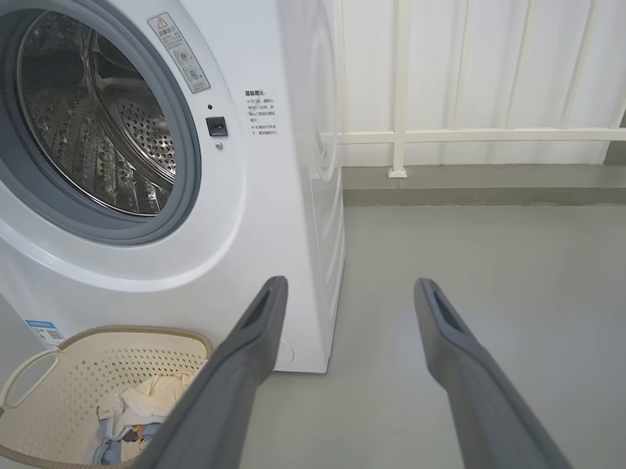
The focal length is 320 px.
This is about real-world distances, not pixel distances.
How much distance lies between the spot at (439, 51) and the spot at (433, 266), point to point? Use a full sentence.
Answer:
The spot at (439, 51) and the spot at (433, 266) are 699 millimeters apart.
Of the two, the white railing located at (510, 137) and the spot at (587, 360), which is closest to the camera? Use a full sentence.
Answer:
Between the white railing located at (510, 137) and the spot at (587, 360), the one closer to the camera is the spot at (587, 360).
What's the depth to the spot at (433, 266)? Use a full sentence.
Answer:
The spot at (433, 266) lies at roughly 829 millimeters from the camera.
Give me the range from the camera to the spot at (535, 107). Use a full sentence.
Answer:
By my estimate, the spot at (535, 107) is 1017 millimeters from the camera.
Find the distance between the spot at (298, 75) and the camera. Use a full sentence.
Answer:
The spot at (298, 75) lies at roughly 359 millimeters from the camera.
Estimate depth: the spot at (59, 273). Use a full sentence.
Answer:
The camera is separated from the spot at (59, 273) by 529 millimeters.
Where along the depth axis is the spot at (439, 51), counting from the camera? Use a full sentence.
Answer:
Relative to the camera, the spot at (439, 51) sits at a depth of 995 millimeters.
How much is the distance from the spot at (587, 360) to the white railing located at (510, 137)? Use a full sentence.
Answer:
The Euclidean distance from the spot at (587, 360) to the white railing located at (510, 137) measures 773 millimeters.
